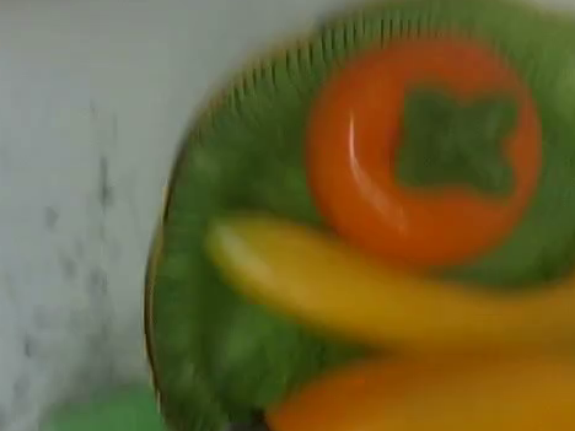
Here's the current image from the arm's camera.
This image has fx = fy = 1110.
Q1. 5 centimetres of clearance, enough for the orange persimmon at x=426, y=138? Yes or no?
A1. no

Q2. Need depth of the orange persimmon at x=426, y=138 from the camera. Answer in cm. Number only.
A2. 39.0

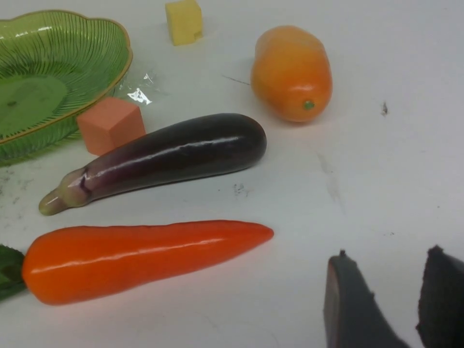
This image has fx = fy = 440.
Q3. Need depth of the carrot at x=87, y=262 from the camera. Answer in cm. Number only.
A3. 24.7

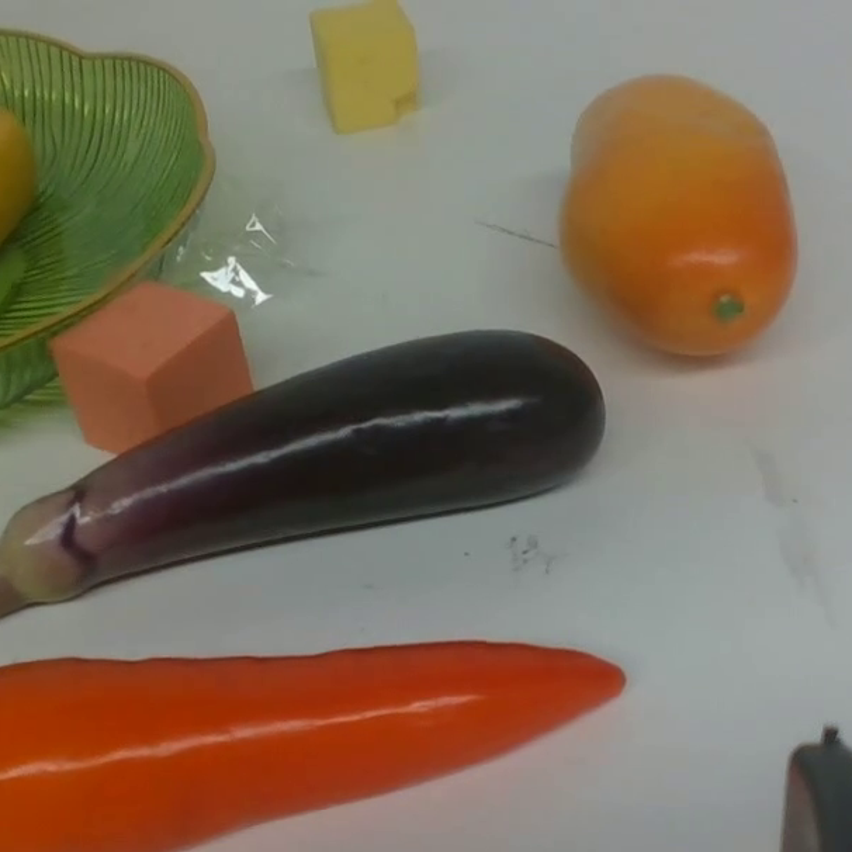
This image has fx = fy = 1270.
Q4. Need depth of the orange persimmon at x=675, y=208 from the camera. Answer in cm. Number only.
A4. 33.6

